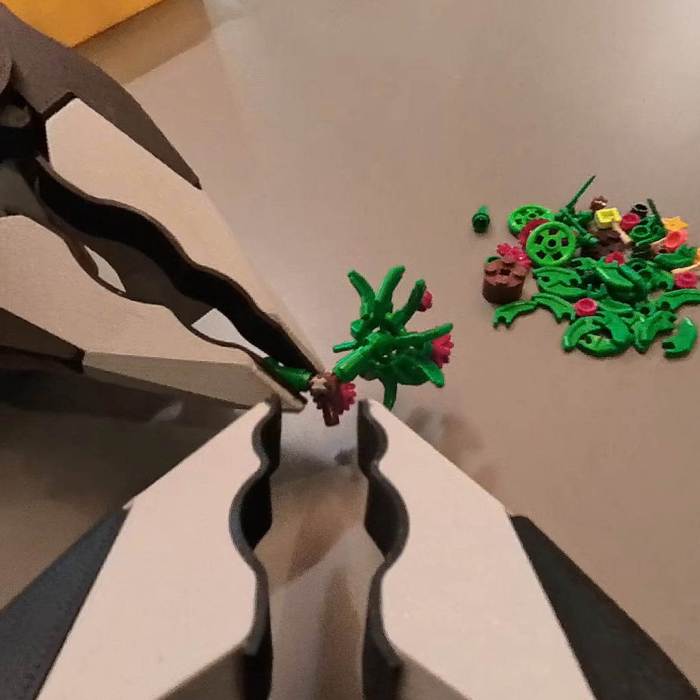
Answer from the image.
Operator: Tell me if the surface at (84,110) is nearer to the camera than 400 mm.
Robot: yep
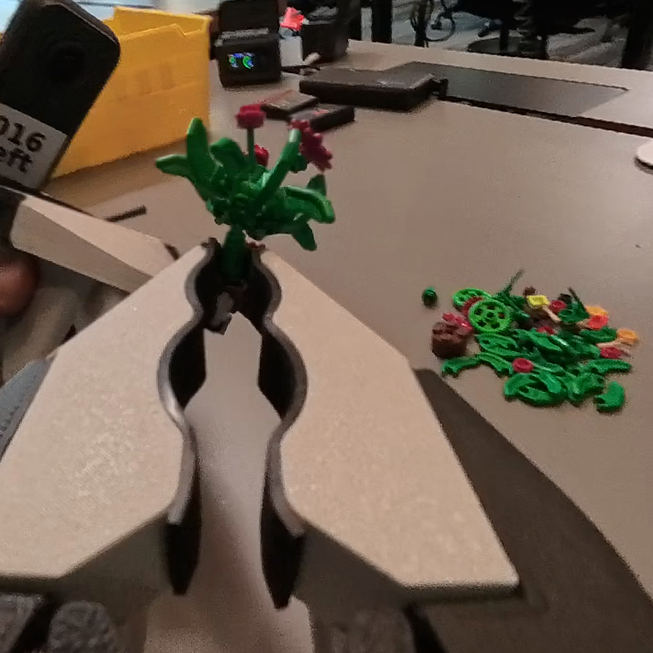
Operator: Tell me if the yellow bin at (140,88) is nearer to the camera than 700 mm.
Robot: yep
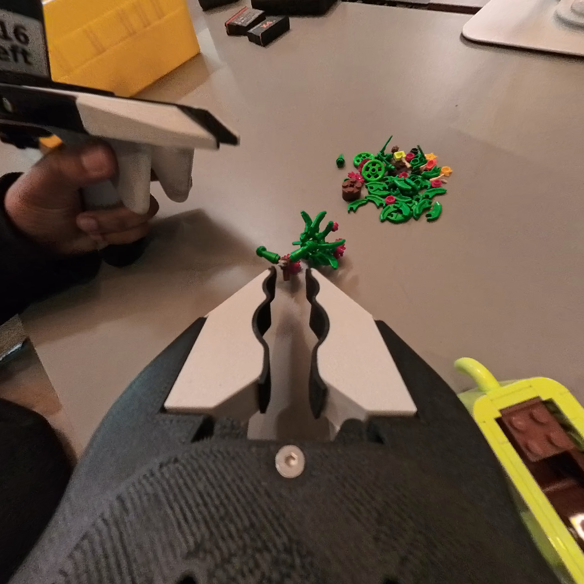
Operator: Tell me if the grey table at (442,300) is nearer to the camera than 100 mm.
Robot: nope
